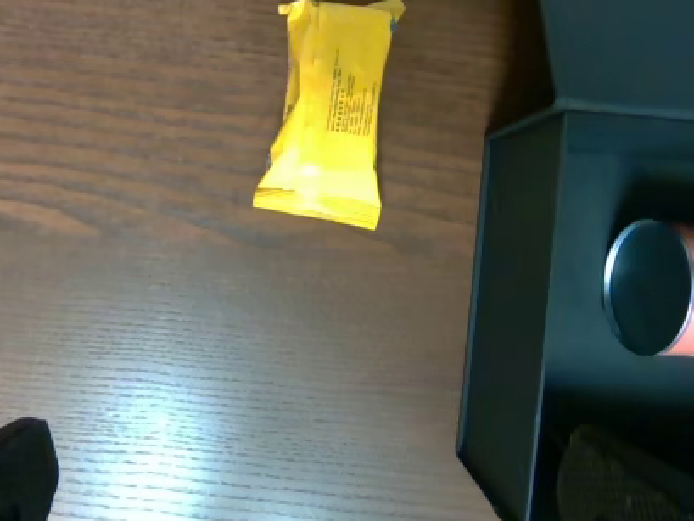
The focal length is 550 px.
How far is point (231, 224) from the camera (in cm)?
30.0
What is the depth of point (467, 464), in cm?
29.7
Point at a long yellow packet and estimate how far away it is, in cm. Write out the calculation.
Pixel: (318, 184)
Edges: (315, 216), (343, 6)
Size in pixels = √((343 - 315)² + (216 - 6)²) = 212 px
Physical size ≈ 10.4 cm
Distance from the camera = focal length × physical size / size in pixels = 550 × 10.4 / 212 = 27.0 cm
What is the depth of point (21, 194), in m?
0.295
